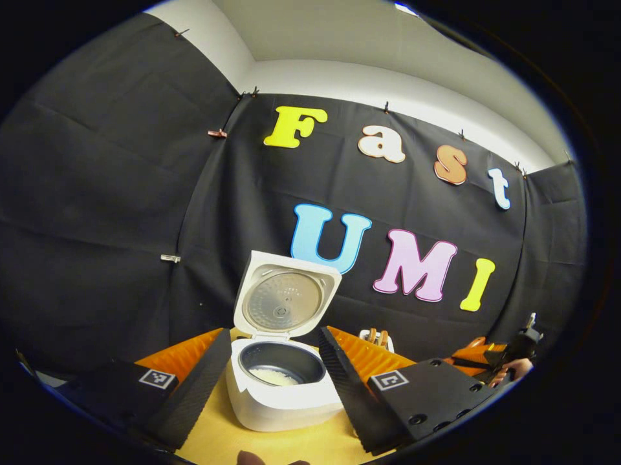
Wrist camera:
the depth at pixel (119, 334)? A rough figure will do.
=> roughly 50 cm
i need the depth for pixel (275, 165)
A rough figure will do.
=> roughly 92 cm
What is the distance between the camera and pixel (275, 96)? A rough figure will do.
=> roughly 100 cm
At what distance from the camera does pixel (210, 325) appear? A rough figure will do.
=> roughly 85 cm
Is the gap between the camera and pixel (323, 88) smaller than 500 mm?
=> no
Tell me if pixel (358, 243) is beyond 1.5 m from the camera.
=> no
